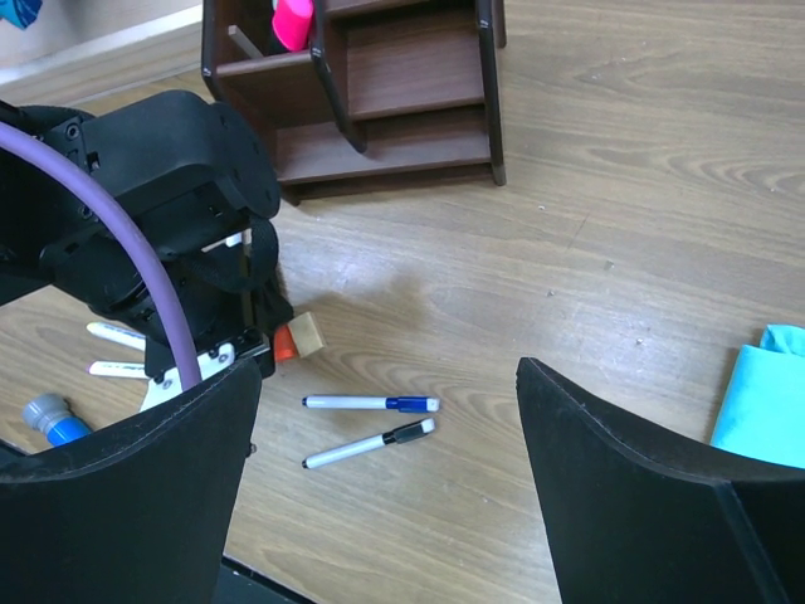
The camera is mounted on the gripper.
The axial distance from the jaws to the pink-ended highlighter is 23.4 centimetres.
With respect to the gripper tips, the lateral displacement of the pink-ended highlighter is 5.9 centimetres left.
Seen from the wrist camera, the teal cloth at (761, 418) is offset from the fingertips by 23.1 centimetres right.
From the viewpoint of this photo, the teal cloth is 30.8 centimetres away.
